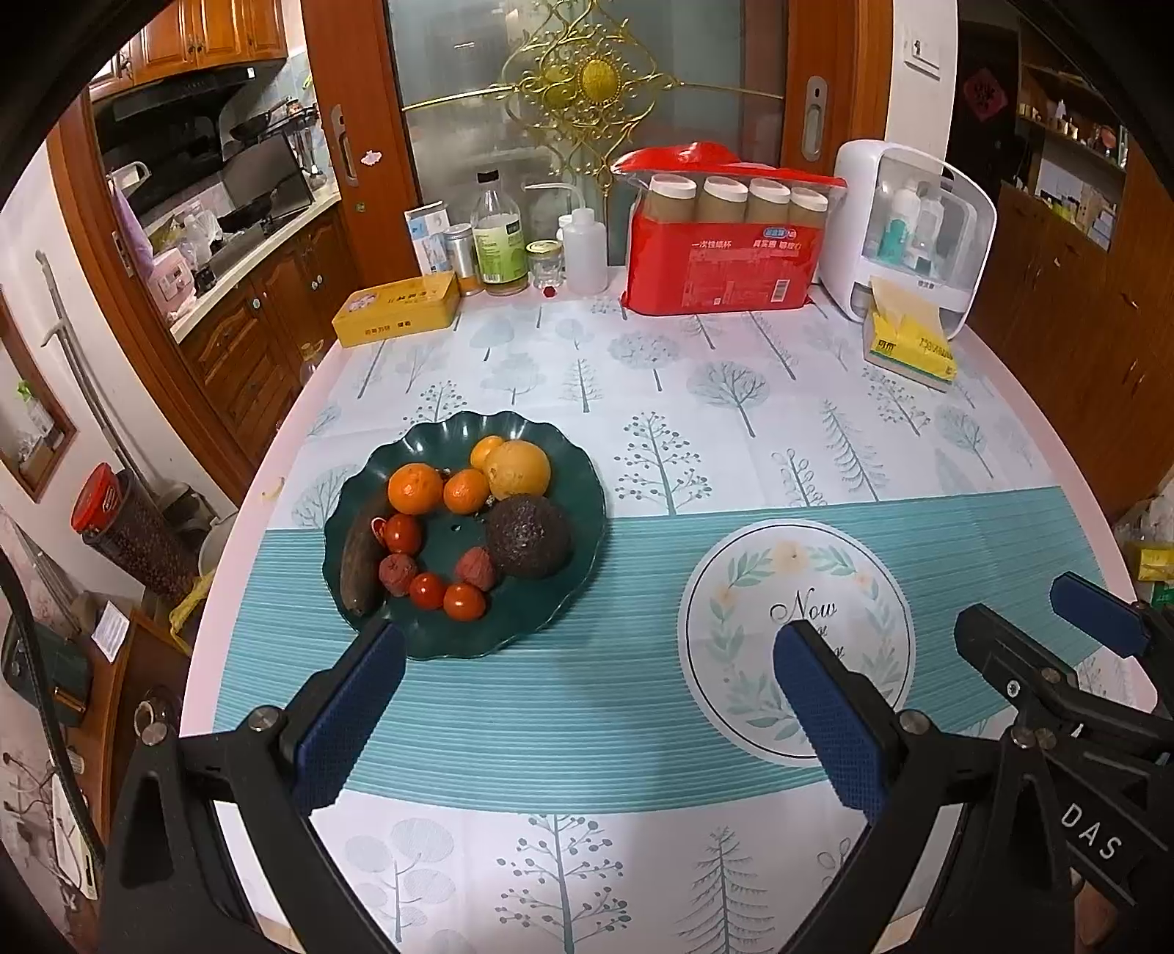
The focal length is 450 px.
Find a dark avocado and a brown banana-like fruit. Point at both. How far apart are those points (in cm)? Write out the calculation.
Dark avocado: pixel (527, 536), depth ~ 30.1 cm
Brown banana-like fruit: pixel (363, 561), depth ~ 31.5 cm
Offset in the image plane ~ 13.3 cm
Depth offset = 31.5 - 30.1 = 1.4 cm
Straight-line distance = sqrt(offset in the image plane**2 + depth offset**2) = sqrt(13.3**2 + 1.4**2) = 13.4 cm
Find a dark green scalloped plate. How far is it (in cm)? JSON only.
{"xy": [580, 536], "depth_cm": 34.5}
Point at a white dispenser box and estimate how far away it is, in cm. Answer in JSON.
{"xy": [916, 228], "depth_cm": 45.8}
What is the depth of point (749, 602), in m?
0.319
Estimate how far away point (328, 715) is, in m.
0.070
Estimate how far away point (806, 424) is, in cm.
43.2
